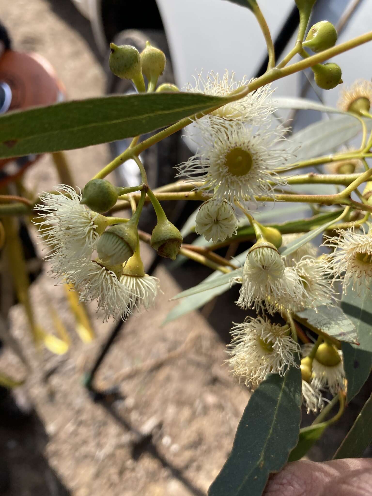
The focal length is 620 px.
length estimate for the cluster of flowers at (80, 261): 0.03 metres
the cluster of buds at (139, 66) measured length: 0.02 metres
